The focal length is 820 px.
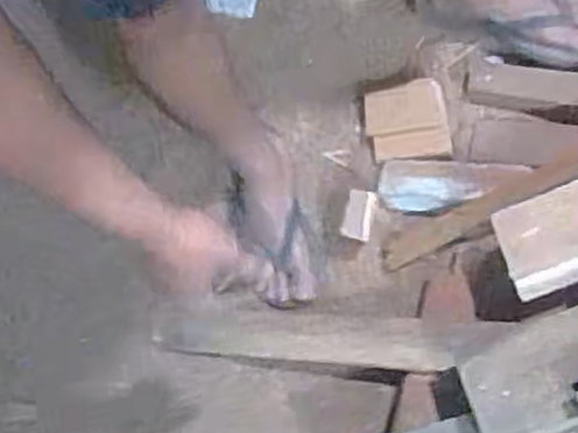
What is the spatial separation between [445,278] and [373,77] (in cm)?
34.1

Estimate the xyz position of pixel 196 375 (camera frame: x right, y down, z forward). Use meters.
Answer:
(-0.136, 0.238, 1.247)

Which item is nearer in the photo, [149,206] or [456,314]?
[149,206]

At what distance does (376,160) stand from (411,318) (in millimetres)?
227

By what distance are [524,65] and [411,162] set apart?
0.216m

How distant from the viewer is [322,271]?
1.155 metres

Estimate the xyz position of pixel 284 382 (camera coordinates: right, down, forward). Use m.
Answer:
(-0.003, 0.225, 1.119)

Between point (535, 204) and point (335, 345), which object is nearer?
point (535, 204)

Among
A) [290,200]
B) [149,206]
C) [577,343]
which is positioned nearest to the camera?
[149,206]

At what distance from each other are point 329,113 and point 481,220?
302 mm

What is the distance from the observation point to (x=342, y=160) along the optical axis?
3.813 feet

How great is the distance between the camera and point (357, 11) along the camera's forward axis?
1272 mm

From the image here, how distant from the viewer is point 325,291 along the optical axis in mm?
1143

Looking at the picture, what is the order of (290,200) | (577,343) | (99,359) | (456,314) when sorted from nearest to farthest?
1. (577,343)
2. (456,314)
3. (290,200)
4. (99,359)

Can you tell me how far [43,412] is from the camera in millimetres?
1321

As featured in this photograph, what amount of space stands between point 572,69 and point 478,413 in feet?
1.666

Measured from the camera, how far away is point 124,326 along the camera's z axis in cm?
128.9

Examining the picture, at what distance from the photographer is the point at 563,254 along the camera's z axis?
886 millimetres

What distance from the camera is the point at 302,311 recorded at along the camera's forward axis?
113.7 cm

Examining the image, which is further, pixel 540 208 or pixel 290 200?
pixel 290 200

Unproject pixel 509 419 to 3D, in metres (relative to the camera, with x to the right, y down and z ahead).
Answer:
(0.239, 0.219, 0.869)

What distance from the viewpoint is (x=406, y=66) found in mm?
1203

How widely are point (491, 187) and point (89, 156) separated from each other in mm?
656
